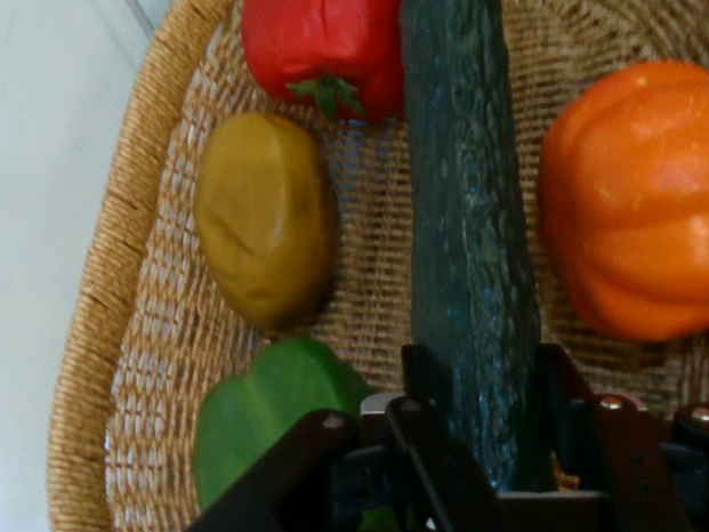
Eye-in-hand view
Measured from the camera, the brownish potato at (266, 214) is 26.6 cm away.
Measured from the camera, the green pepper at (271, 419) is 23.2 cm away.
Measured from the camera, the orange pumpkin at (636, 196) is 18.2 cm away.
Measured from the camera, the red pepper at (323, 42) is 26.7 cm away.
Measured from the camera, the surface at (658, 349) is 23.9 cm away.
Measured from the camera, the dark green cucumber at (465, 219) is 17.6 cm away.
